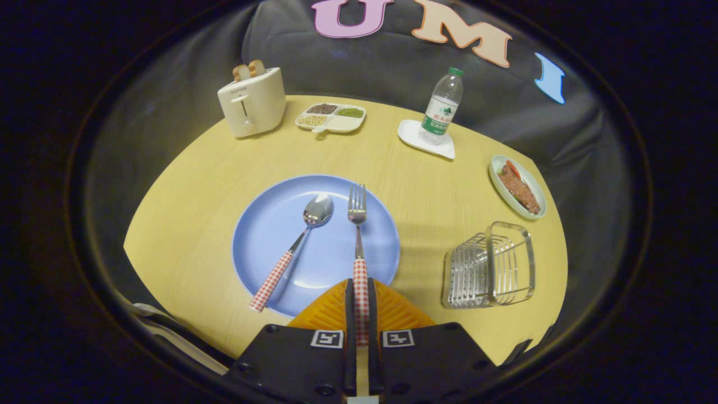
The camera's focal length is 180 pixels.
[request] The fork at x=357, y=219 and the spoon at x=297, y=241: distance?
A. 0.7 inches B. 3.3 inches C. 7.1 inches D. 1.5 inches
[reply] B.
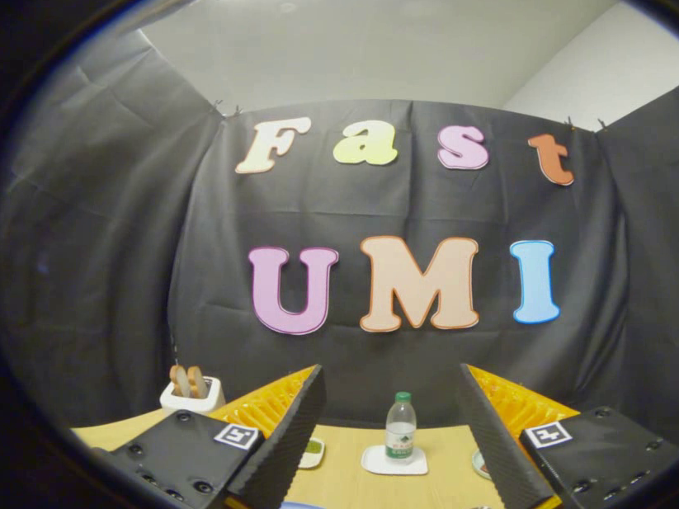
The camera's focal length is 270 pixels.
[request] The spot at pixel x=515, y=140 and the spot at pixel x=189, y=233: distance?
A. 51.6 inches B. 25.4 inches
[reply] A.
